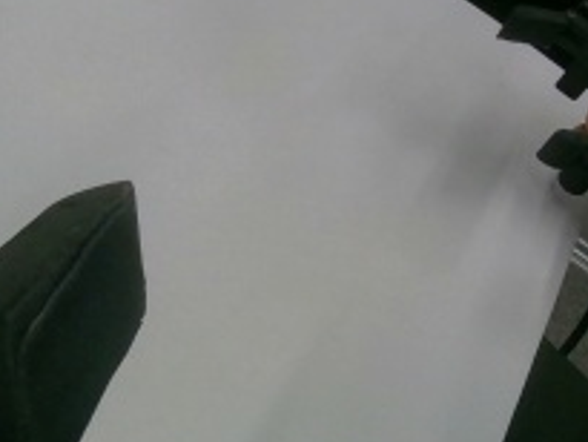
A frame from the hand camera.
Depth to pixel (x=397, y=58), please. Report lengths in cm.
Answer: 49.2 cm
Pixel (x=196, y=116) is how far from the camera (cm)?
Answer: 39.3 cm
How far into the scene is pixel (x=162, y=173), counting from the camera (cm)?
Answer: 36.2 cm
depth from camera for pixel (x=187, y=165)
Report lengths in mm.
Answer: 371 mm
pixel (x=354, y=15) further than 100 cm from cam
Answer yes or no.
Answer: no
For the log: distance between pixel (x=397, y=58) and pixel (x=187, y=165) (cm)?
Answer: 21.3 cm
